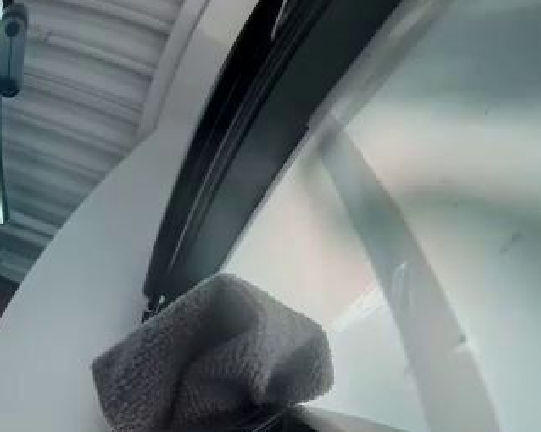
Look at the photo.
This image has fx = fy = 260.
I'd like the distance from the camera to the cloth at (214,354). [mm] 91 mm
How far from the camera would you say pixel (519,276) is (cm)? 5.6 cm
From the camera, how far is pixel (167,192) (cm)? 86.2 cm
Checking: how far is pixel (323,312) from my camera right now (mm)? 138 mm
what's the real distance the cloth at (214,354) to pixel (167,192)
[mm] 848 mm
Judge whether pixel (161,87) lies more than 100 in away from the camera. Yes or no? No
